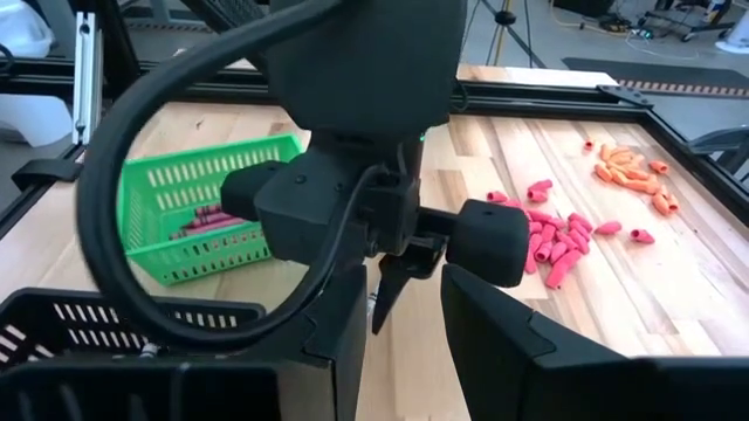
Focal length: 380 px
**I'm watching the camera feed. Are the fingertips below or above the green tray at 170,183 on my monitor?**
below

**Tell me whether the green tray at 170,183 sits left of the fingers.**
yes

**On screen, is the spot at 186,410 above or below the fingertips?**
below

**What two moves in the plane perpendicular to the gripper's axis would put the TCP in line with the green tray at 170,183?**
left: 0.197 m and down: 0.040 m

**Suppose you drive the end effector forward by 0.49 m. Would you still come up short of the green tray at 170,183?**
no

